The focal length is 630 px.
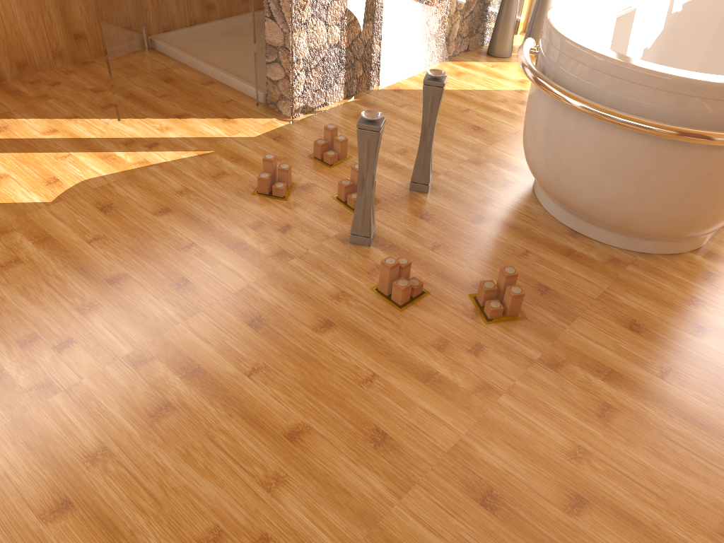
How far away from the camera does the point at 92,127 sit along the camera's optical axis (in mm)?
2761

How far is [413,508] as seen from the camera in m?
1.44

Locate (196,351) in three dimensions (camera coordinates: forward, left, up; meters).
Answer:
(1.77, 0.47, -0.23)

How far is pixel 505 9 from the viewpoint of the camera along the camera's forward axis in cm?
361

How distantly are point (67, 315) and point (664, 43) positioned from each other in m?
2.92

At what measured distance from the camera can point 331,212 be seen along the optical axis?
2.36m

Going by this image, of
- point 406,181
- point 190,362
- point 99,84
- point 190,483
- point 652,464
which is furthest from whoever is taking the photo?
point 99,84

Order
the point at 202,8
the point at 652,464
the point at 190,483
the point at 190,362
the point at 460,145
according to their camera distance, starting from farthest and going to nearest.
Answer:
1. the point at 202,8
2. the point at 460,145
3. the point at 190,362
4. the point at 652,464
5. the point at 190,483

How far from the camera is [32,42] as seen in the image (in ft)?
10.1

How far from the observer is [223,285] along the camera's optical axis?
2.00 meters

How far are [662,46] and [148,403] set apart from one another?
2.86 meters

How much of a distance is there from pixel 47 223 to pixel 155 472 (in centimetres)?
115

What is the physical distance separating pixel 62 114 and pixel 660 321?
2.60 m

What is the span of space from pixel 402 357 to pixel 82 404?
2.83ft

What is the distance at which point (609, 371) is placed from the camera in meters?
1.81

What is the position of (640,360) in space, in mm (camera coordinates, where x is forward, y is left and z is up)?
(1855, -823, -265)

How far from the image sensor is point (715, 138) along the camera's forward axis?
1767 mm

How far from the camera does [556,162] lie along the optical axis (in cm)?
216

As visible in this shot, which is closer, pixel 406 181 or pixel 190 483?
pixel 190 483

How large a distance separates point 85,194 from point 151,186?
0.24m

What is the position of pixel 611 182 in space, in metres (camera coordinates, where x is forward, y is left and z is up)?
(2.04, -0.81, 0.29)

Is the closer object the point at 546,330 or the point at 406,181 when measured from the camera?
the point at 546,330

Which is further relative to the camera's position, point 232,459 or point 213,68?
point 213,68
